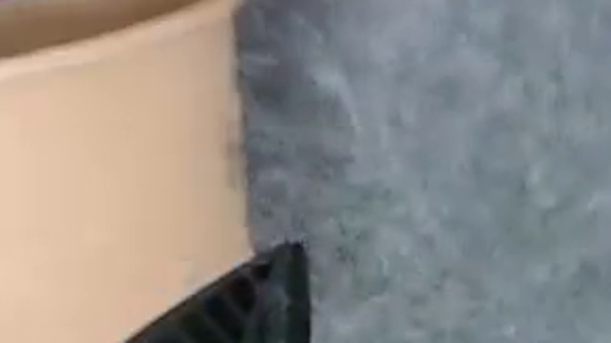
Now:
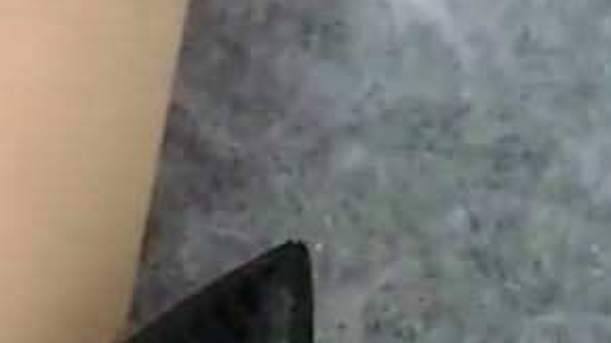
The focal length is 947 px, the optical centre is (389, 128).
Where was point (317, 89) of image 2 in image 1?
[260, 128]
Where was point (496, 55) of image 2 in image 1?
[376, 128]
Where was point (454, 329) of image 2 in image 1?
[316, 296]
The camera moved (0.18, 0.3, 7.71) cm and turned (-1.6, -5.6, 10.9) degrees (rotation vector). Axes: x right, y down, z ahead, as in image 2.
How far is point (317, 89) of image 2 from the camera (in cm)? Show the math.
Match in image 1: (260, 128)
Lens distortion: small
Corrected for the turn = (260, 128) rotated by (1.6, 5.6, -10.9) degrees = (353, 117)
Disparity in x = 353 - 317 = 36 px
Pixels from centre = 353 - 389 = -36 px
Depth = (focal length * move right - pixels from centre * move ahead) / disparity = (947 * 0.18 - (-36) * 7.71) / 36 = (170.46 - (-277.56)) / 36 = 448.02 / 36 = 12.4 cm
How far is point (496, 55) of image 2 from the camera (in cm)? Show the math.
Match in image 1: (376, 128)
Lens distortion: small
Corrected for the turn = (376, 128) rotated by (1.6, 5.6, -10.9) degrees = (466, 95)
Disparity in y = 95 - 55 = 40 px
Pixels from centre = 95 - 128 = -33 px
Depth = (focal length * move down - pixels from centre * move ahead) / disparity = (947 * 0.3 - (-33) * 7.71) / 40 = (284.1 - (-254.43)) / 40 = 538.53 / 40 = 13.5 cm
